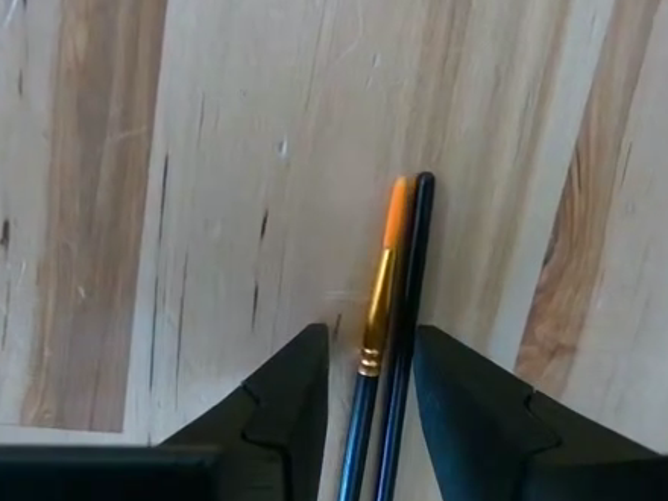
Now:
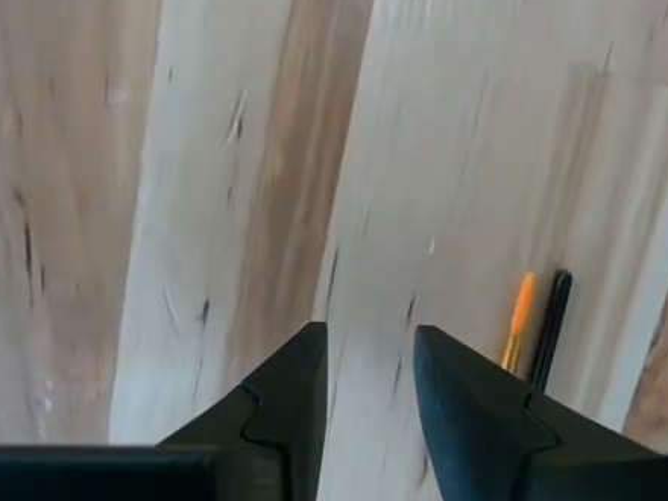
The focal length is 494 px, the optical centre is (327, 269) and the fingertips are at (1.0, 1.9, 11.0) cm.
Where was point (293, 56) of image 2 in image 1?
out of view
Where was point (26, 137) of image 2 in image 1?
out of view
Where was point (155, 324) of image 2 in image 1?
out of view
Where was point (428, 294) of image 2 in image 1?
[284, 207]
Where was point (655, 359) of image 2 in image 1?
[548, 278]
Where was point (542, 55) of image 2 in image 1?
out of view
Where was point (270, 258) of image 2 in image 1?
[84, 167]
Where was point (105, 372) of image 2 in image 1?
out of view
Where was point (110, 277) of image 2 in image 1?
out of view
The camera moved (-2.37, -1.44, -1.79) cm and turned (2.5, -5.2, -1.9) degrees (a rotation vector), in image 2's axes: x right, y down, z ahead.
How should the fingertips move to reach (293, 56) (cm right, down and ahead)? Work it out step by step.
Match in image 1: out of view, so can't triangulate
Estimated depth ≈ 10.7 cm
Right of the camera = (x − centre x) × depth ÷ focal length = (293 − 327) × 10.7 ÷ 494 = -0.7 cm
Down from the camera = (y − centre y) × depth ÷ focal length = (56 − 269) × 10.7 ÷ 494 = -4.6 cm
Offset = (right, down, depth) − fingertips = (-0.7, -4.6, 10.7) − (1.0, 1.9, 11.0) = (-1.7, -6.5, -0.3) cm
Between the fingers? no
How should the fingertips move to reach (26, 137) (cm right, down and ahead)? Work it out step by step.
Match in image 1: out of view, so can't triangulate
Estimated depth ≈ 10.6 cm
Right of the camera ≈ -6.6 cm
Down from the camera ≈ -2.9 cm
Offset = (right, down, depth) − fingertips = (-6.6, -2.9, 10.6) − (1.0, 1.9, 11.0) = (-7.6, -4.8, -0.4) cm
Between the fingers? no
